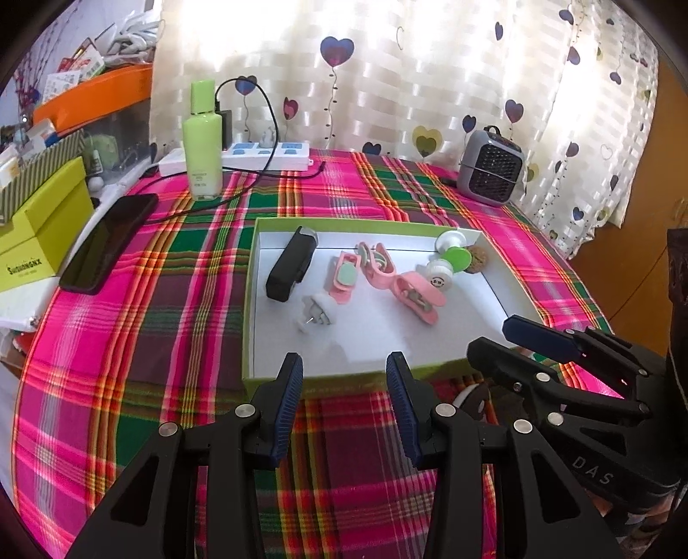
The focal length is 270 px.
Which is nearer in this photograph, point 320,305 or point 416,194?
point 320,305

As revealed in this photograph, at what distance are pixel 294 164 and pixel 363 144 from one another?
196 millimetres

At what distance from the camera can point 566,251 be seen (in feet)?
2.36

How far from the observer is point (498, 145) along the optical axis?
338 millimetres

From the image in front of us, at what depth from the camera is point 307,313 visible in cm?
19.8

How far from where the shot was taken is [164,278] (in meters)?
0.20

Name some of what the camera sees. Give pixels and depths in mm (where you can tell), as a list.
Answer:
- black phone [109, 240]
- black case [289, 268]: 190 mm
- white plug [316, 316]: 183 mm
- green bottle [201, 145]: 236 mm
- shallow green-rimmed box [252, 296]
- grey heater [490, 165]: 366 mm

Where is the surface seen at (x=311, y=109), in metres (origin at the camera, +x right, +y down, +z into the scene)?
(-0.062, -0.355, 0.423)

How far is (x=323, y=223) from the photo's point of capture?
0.749 ft

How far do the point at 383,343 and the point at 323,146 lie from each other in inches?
18.09

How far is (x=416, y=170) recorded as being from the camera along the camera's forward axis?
1.544ft

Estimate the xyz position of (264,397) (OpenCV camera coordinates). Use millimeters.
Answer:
(-28, 36, 85)

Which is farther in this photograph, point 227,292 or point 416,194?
point 416,194

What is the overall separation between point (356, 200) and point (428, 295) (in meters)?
0.19

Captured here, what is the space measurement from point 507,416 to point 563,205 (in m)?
0.90

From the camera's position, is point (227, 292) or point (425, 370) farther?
point (227, 292)

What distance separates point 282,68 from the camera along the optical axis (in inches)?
14.13

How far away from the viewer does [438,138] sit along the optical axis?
1.633 ft
